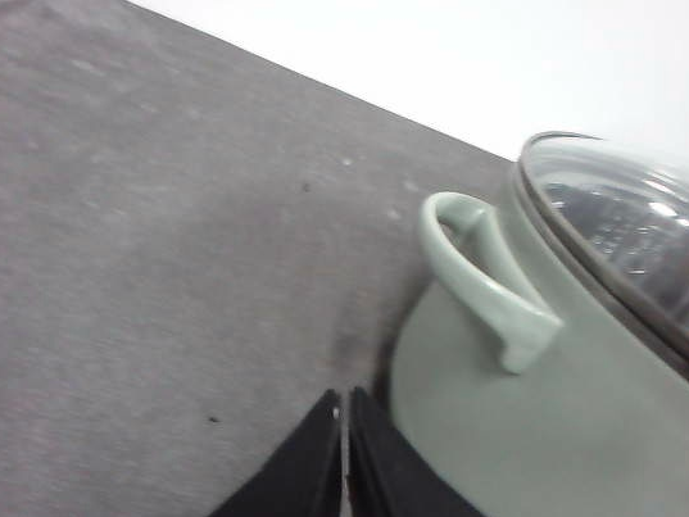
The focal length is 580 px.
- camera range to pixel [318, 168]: 0.510 meters.
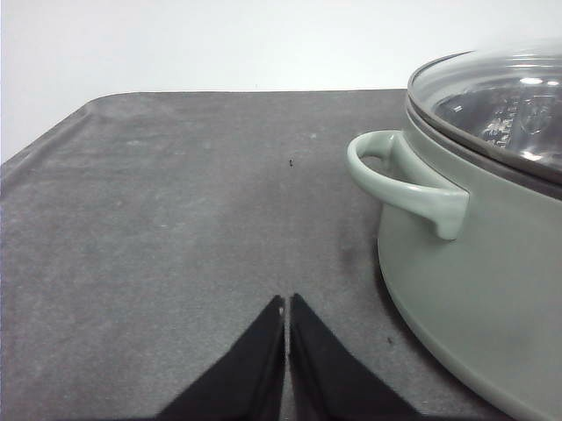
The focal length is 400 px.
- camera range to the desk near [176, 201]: 0.406 meters.
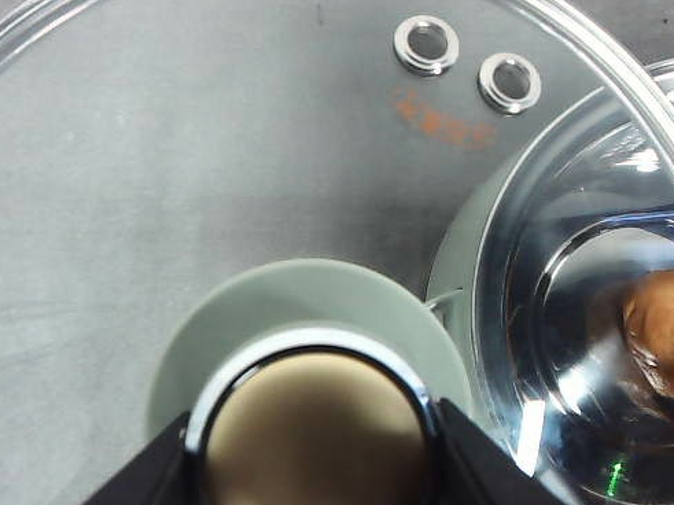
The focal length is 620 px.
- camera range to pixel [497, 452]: 0.088 meters.
